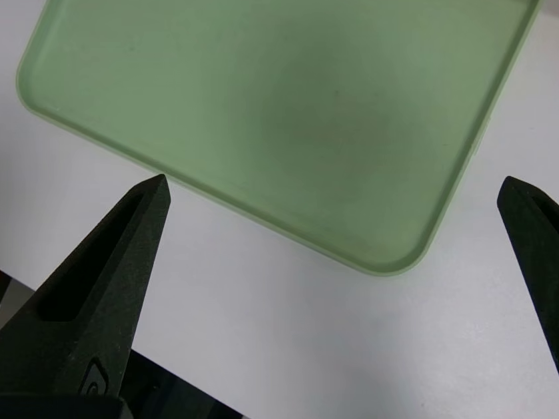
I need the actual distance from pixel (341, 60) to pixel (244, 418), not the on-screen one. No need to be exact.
roughly 320mm
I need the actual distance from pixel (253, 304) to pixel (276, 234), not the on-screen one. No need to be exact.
roughly 57mm
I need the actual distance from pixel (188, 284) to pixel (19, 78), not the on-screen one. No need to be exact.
roughly 248mm
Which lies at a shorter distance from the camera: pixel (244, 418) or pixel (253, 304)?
pixel (253, 304)
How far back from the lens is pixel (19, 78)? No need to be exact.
roughly 400mm
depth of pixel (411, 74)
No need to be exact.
roughly 319mm
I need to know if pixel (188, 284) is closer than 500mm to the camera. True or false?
true
